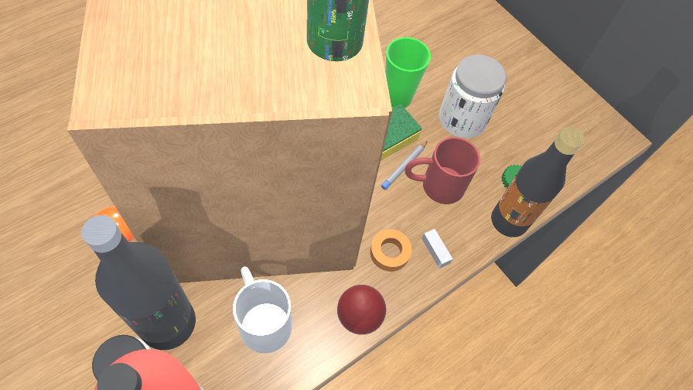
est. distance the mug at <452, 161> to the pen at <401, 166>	8.1 cm.
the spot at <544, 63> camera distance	105.0 cm.
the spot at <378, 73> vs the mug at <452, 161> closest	The spot at <378, 73>.
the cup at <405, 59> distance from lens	94.3 cm.
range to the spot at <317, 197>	62.0 cm.
